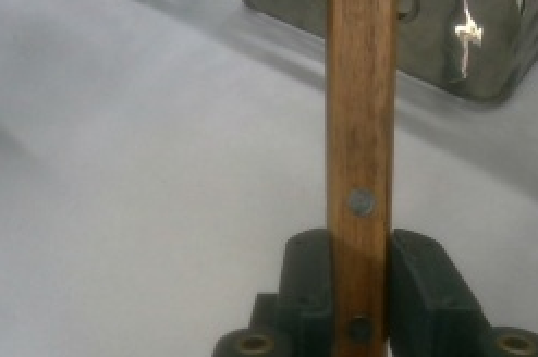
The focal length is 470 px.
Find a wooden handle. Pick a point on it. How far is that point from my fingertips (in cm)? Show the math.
Where the fingertips would meet: at (354, 271), depth ≈ 11.2 cm
Wooden handle: at (347, 42), depth ≈ 8.6 cm
Ahead = object depth − fingertip depth = 8.6 − 11.2 = -2.6 cm
Right of the fingertips ≈ -0.3 cm
Down from the fingertips ≈ -4.4 cm
Distance = √(ahead² + right² + down²) = √((-2.6)² + (-0.3)² + (-4.4)²) = 5.1 cm
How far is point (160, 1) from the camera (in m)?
0.267
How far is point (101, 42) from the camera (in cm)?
26.4
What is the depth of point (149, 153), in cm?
21.8
